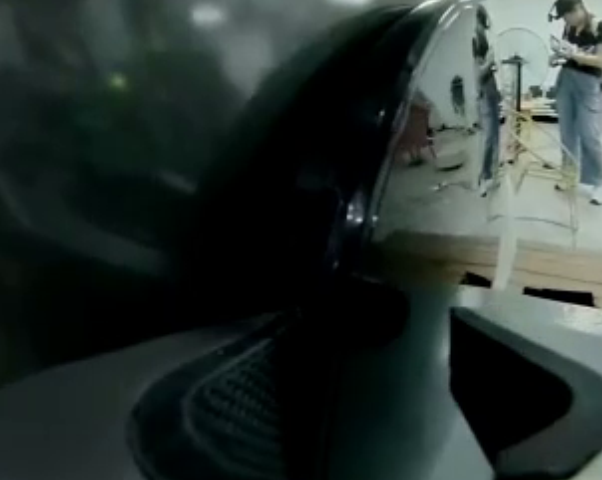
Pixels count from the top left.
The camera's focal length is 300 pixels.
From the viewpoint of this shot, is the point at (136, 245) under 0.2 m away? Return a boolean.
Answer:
true
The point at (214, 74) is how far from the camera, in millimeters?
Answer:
84
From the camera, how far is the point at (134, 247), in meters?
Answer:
0.086
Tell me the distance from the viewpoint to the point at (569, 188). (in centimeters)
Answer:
183.1
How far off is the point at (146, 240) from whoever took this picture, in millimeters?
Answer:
88
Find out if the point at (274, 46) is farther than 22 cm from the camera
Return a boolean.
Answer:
false
